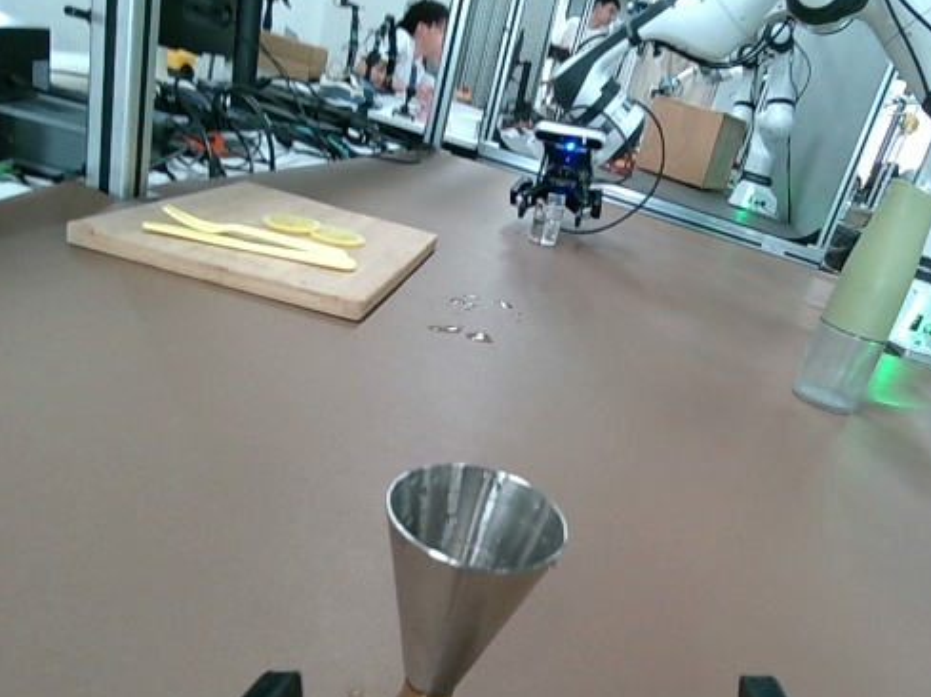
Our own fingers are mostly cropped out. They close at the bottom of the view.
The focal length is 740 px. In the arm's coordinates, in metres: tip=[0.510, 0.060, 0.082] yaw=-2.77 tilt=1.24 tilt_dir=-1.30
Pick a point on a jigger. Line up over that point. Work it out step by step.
Jigger: at (476, 536)
Spot straight below the gripper: below the picture
Gap right in the picture ≈ -0.017 m
Gap up in the picture ≈ 0.047 m
Picture right, in the arm's axes = (cos(yaw), sin(yaw)) = (cos(-2.77), sin(-2.77)) = (-0.932, -0.363)
Picture up, in the arm's axes = (-sin(yaw), cos(yaw)) = (0.363, -0.932)
Move = gap right × picture right + gap up × picture up = -0.017 × (-0.932, -0.363) + 0.047 × (0.363, -0.932) = (0.033, -0.038) m
New position = tip + move = (0.510, 0.060) + (0.033, -0.038) = (0.543, 0.022) m
Length of the move = √(0.033² + (-0.038)²) = 0.050 m
Lined up already (within 0.02 m)? 0.050 ≥ 0.02, so no
